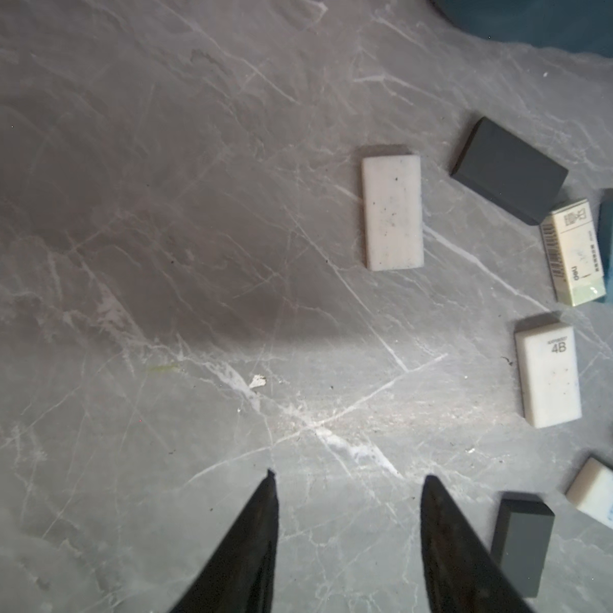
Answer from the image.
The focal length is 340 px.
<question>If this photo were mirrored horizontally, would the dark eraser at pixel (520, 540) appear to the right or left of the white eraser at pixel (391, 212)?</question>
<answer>left</answer>
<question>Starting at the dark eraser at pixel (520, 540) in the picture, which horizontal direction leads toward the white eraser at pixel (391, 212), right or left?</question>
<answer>left</answer>
